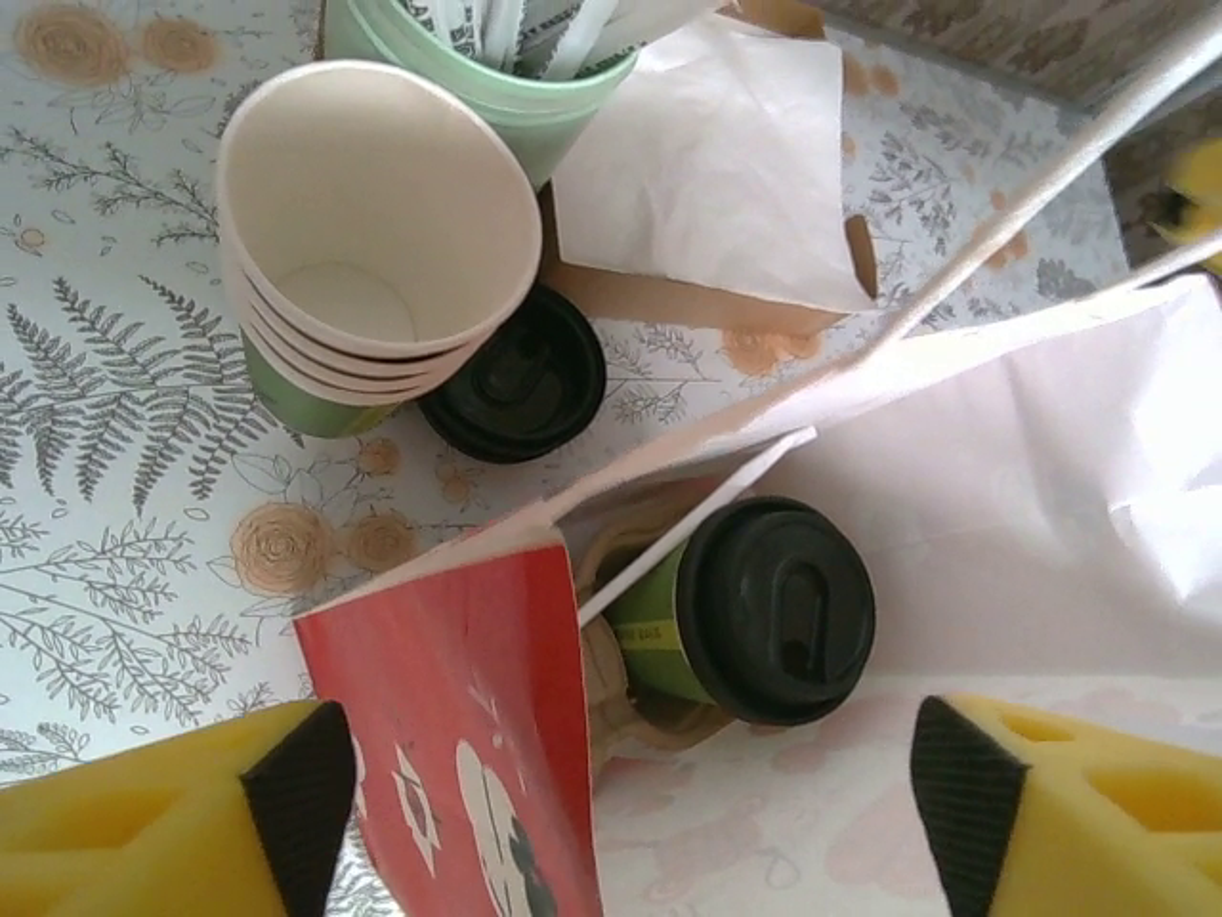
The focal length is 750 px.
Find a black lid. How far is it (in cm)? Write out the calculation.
Location: (527, 392)
Edge pixels: (464, 453), (589, 326)
Apparent size = sqrt((589 - 464)**2 + (453 - 326)**2) = 178 px
True size ~ 8.8 cm
Depth = focal length * true size / apparent size = 750 * 8.8 / 178 = 37.1 cm
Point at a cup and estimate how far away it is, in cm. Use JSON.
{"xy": [379, 214], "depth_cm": 26.5}
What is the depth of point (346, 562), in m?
0.329
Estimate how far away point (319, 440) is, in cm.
33.4
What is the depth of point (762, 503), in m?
0.294
